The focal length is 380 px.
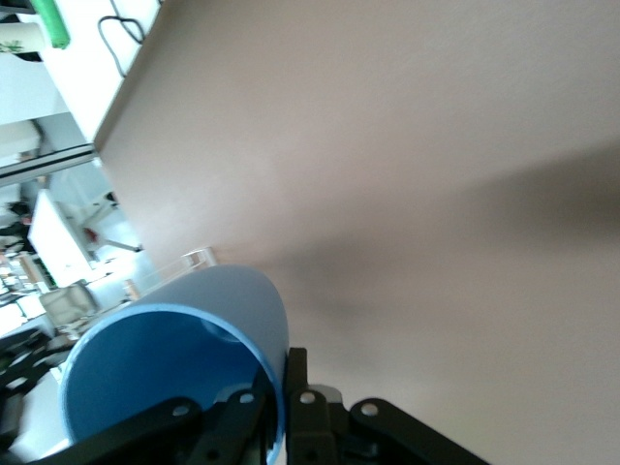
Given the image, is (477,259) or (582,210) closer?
(582,210)

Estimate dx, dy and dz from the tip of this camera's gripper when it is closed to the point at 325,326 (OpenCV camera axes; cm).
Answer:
(3.5, 10.8, 51.3)

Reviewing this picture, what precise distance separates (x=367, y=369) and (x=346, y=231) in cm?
26.5

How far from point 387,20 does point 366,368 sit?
522mm

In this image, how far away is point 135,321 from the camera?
0.165 m

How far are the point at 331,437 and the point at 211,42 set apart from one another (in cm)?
59.7

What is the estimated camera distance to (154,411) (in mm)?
110

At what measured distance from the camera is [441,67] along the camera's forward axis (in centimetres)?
35.4

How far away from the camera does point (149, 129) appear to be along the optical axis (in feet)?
2.668

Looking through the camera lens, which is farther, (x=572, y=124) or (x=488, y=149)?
(x=488, y=149)

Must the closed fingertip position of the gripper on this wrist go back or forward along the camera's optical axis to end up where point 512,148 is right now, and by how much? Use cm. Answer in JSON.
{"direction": "forward", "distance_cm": 17.9}

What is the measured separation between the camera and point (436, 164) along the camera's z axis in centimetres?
40.0

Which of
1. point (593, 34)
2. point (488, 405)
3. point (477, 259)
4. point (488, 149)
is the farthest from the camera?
point (488, 405)

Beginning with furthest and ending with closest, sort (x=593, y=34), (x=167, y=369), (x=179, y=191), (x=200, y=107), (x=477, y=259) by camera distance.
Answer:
(x=179, y=191) → (x=200, y=107) → (x=477, y=259) → (x=593, y=34) → (x=167, y=369)

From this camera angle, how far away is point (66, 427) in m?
0.129

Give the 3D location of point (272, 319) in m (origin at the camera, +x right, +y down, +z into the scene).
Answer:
(-0.017, 0.036, 0.157)

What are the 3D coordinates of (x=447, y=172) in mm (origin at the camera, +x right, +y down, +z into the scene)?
(143, -65, 396)

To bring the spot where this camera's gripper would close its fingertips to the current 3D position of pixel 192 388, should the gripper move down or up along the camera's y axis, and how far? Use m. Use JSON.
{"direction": "down", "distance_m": 0.019}

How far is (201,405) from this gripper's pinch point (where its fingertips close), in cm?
5.7

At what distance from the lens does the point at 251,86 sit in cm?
54.2

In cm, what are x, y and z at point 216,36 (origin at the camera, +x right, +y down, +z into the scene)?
(-14.0, -28.9, 54.5)

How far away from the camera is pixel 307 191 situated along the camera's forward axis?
0.556 metres

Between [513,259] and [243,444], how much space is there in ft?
1.222

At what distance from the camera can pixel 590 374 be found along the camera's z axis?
0.383 meters

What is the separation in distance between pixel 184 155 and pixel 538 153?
0.636m

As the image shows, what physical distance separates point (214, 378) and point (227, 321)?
0.094 meters

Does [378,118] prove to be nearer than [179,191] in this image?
Yes
